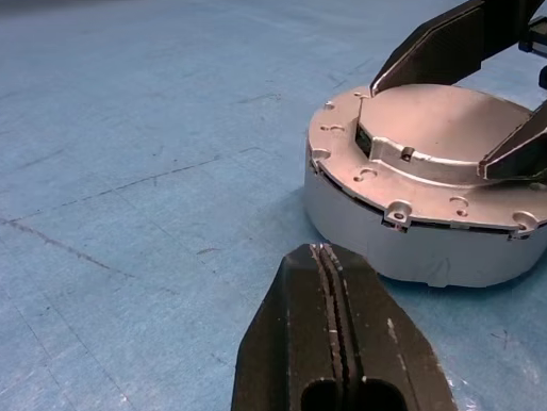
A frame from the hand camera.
- What's the z-distance of the motor housing at (426, 246) from the camera? In mm, please. Tell me briefly.
- The motor housing at (426, 246) is at a depth of 125mm.
- Less than 56mm from the camera: is that where the surface at (125, 408) is?
- no
- What's the additional depth of the surface at (497, 256) compared with the surface at (327, 356)? In mm, please. Tell me briefly.
- Relative to the surface at (327, 356), the surface at (497, 256) is further back by 63mm.
- Please report the distance between the lens and the surface at (329, 124). In mm, please. Tell me briefly.
- The z-distance from the camera to the surface at (329, 124) is 151mm.
